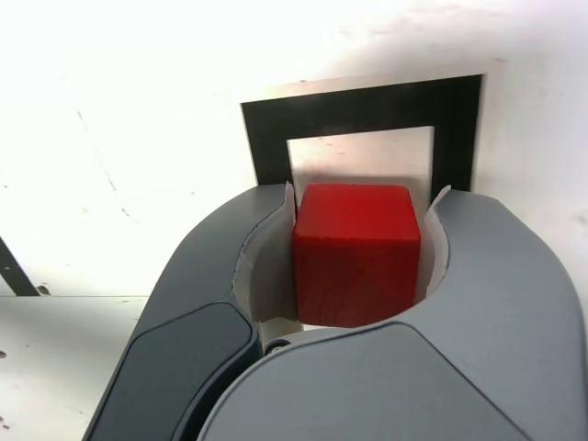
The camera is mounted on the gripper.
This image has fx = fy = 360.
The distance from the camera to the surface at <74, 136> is 6.9 inches.
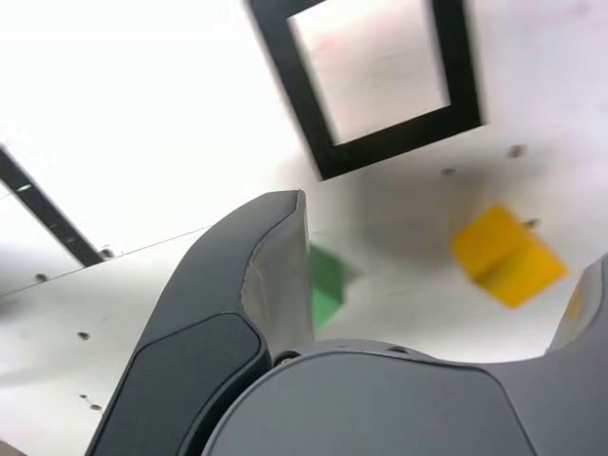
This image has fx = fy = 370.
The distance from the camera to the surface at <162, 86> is 7.8 inches.
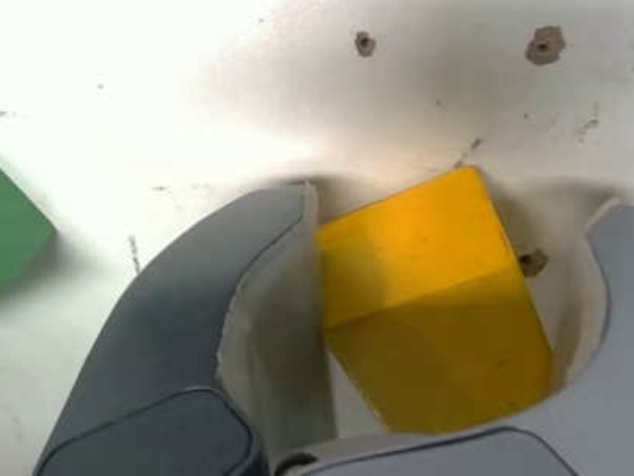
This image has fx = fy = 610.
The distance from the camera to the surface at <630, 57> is 5.2 inches.
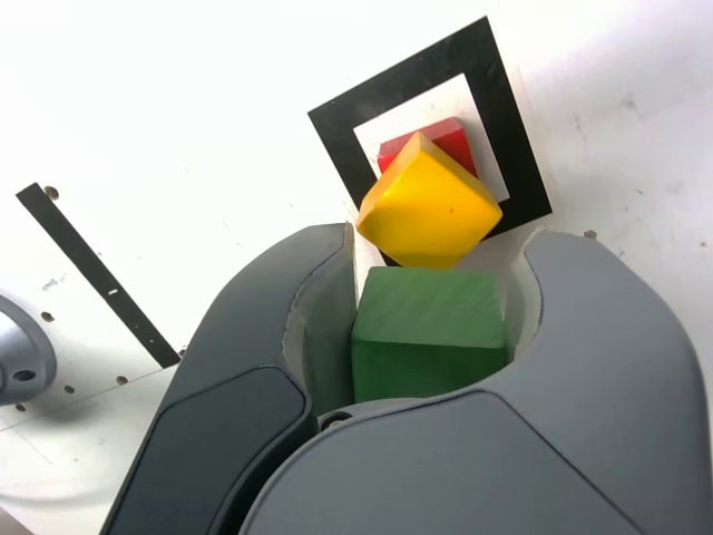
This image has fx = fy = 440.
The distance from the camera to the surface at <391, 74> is 8.5 inches.
